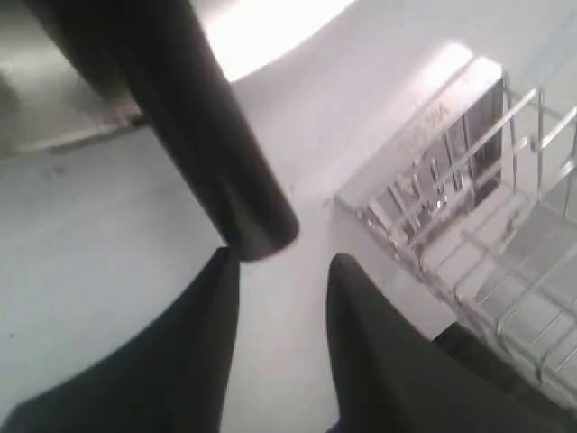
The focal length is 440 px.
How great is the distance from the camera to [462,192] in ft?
0.983

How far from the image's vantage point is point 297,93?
0.509ft

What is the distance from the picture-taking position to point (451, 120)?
9.28 inches

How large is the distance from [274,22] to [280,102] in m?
0.027

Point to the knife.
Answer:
(199,135)

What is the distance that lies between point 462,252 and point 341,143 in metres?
0.224

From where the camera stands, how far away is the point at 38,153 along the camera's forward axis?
113 millimetres

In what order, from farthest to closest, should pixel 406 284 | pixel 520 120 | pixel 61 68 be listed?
1. pixel 406 284
2. pixel 520 120
3. pixel 61 68

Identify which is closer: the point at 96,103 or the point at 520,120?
the point at 96,103

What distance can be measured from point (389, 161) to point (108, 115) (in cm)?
14.3

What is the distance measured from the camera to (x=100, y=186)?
12.9 cm

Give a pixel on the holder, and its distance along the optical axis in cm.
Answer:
[451,207], 30.1 cm

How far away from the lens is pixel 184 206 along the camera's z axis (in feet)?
0.504

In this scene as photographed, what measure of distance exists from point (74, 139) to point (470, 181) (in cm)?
25.3

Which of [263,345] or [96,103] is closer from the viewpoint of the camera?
[96,103]

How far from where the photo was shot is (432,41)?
7.40 inches

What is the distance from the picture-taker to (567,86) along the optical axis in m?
0.316

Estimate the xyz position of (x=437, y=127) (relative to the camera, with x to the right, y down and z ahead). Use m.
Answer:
(0.078, -0.037, 0.232)

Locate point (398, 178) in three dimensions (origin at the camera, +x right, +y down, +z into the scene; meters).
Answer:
(0.058, -0.011, 0.235)
